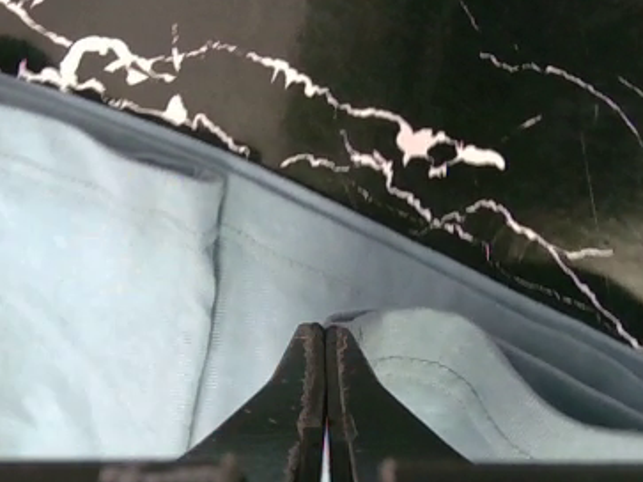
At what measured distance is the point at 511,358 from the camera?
0.171m

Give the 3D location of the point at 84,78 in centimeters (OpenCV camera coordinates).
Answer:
(-7.0, -4.7, 20.5)

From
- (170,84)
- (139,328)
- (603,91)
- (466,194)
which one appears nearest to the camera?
(603,91)

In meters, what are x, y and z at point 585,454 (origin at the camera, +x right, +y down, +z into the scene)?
(0.060, 0.048, 0.154)

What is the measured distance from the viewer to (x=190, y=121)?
0.194 meters

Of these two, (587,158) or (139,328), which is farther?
(139,328)

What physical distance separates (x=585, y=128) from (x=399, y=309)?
0.202 feet

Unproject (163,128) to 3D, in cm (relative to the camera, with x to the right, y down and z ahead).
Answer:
(-4.5, -3.2, 19.8)

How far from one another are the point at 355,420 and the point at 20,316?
0.192m

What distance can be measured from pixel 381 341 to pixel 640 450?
0.064 metres

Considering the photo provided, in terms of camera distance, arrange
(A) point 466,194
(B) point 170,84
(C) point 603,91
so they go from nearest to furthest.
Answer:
1. (C) point 603,91
2. (A) point 466,194
3. (B) point 170,84

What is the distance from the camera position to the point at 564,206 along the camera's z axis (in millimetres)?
158

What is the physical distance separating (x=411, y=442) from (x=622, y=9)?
3.93 inches

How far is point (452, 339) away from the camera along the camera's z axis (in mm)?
164

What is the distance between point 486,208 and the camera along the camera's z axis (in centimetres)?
16.6

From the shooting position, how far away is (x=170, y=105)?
0.640 feet

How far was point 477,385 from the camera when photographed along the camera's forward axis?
0.523 ft

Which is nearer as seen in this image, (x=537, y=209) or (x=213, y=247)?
(x=537, y=209)

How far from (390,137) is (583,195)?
0.154 ft

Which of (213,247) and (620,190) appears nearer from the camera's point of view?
(620,190)

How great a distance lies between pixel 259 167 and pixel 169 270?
4.6 cm

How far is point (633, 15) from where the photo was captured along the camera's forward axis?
0.447 feet

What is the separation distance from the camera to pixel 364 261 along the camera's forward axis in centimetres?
18.5
